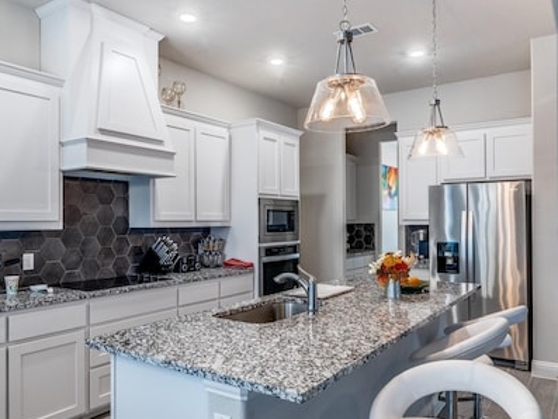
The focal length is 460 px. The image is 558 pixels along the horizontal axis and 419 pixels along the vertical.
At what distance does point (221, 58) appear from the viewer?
166 inches

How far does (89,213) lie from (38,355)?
4.01ft

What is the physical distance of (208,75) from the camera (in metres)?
4.69

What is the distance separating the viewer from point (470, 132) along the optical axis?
4.58 metres

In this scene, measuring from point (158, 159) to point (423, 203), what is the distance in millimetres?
2768

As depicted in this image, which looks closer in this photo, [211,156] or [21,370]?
[21,370]

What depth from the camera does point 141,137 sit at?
343 cm

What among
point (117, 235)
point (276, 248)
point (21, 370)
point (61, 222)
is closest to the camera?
point (21, 370)

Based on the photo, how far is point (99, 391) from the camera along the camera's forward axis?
9.92 ft

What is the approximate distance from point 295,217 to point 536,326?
242 centimetres

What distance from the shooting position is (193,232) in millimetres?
4494

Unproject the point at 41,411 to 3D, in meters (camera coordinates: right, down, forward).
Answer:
(-1.38, 1.17, 2.71)

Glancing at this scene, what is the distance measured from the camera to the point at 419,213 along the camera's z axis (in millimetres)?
4862

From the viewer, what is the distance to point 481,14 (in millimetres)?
3358

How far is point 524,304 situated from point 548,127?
149cm

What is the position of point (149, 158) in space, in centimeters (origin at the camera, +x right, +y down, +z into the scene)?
(-97, -39, 353)

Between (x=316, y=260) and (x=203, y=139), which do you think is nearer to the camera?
(x=203, y=139)

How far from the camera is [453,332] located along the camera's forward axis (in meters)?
2.45

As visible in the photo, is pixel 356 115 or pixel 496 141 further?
pixel 496 141

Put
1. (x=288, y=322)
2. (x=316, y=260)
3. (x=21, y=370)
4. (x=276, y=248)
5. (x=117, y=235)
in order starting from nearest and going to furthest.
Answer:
(x=288, y=322), (x=21, y=370), (x=117, y=235), (x=276, y=248), (x=316, y=260)

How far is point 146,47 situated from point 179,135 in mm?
760

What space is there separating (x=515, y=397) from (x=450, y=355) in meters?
0.58

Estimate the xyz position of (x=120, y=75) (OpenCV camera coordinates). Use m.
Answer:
(-1.12, -0.95, 3.33)
